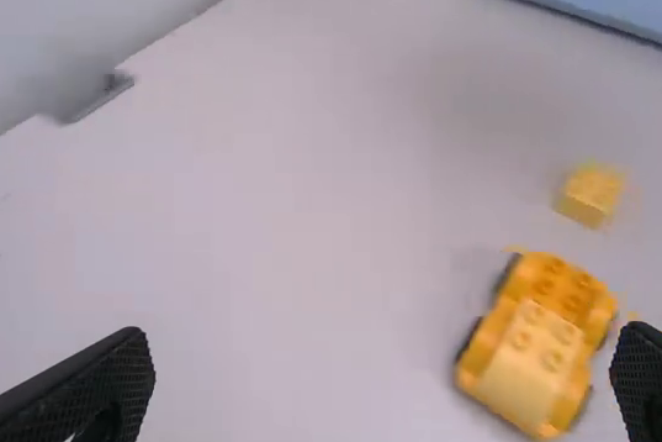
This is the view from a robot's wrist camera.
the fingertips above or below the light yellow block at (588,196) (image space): below
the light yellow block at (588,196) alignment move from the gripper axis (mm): right by 135, down by 77
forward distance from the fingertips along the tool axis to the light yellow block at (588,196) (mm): 206
